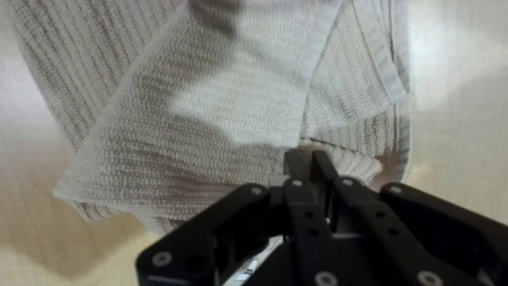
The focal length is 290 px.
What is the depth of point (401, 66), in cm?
18.2
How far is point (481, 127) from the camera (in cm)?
20.2
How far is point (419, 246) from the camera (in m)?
0.08
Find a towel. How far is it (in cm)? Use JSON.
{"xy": [214, 119], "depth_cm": 18.1}
